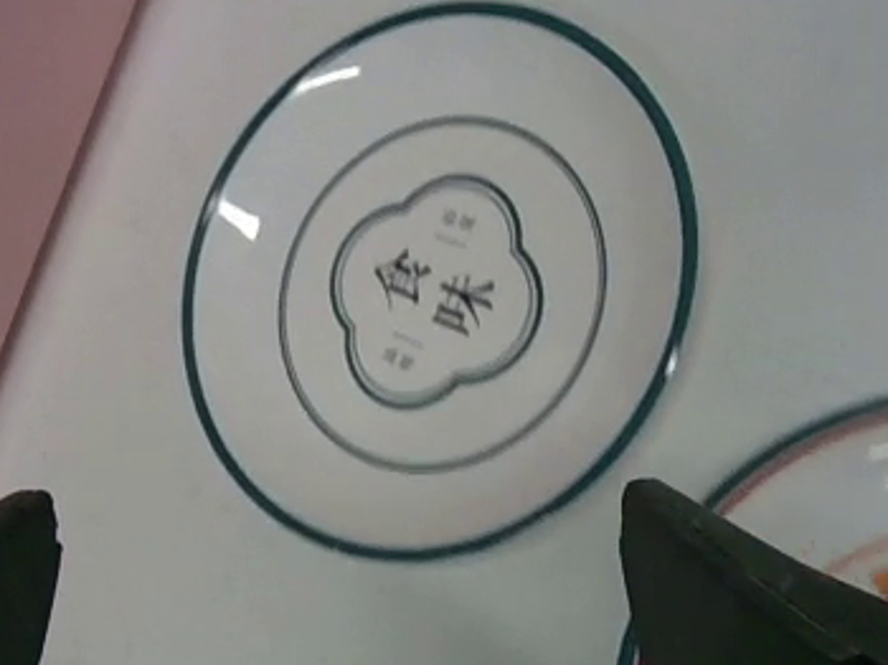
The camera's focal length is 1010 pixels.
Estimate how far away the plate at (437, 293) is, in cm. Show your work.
Physical size ~ 17.7 cm
Edges: (440, 6), (440, 554)
Size in the image = 554 - 6 = 548 px
Distance from the camera = focal length * physical size / size in the image = 1010 * 17.7 / 548 = 32.6 cm
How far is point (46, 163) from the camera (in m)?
0.396
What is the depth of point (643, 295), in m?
0.286
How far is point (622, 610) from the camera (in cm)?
28.1
